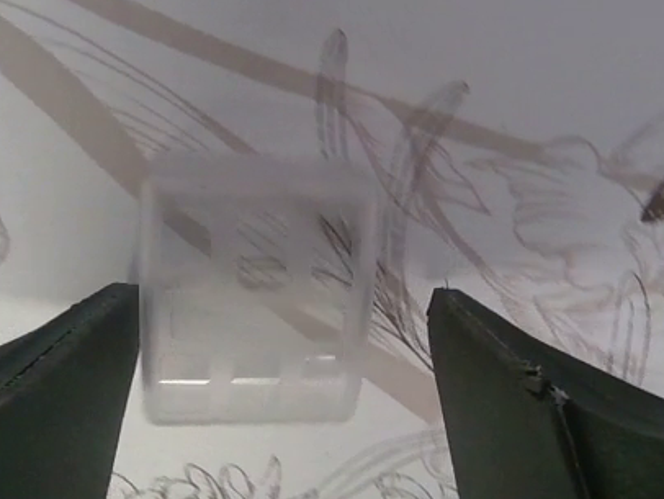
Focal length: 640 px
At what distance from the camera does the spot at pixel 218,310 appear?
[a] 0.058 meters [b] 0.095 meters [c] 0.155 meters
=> [c]
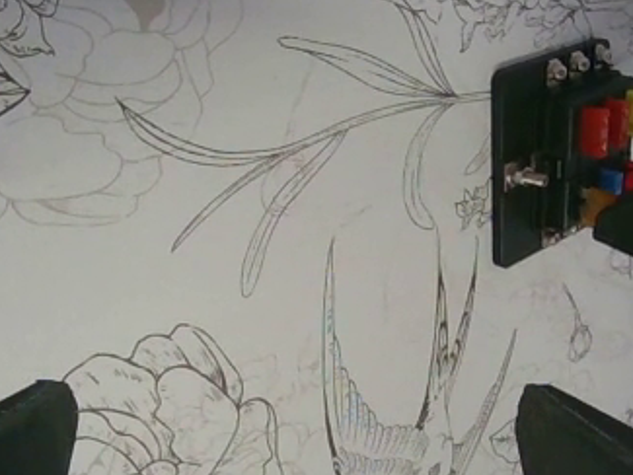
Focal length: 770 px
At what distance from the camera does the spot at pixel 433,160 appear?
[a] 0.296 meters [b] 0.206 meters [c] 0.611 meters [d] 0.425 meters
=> [a]
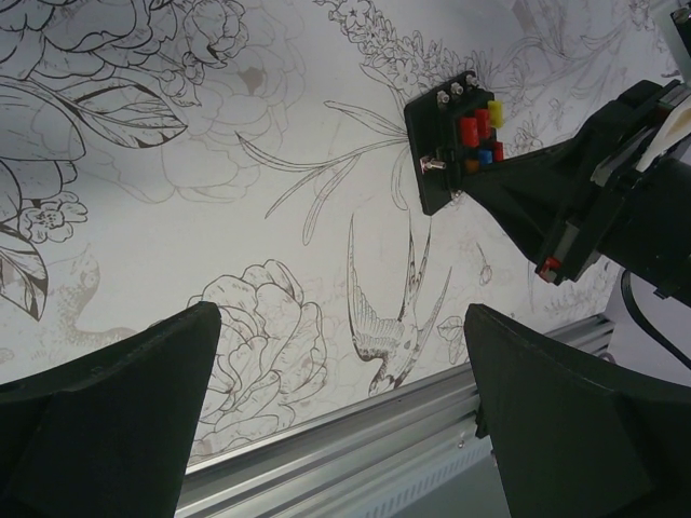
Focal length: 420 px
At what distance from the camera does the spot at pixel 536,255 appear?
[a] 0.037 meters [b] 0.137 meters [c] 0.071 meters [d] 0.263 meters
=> [d]
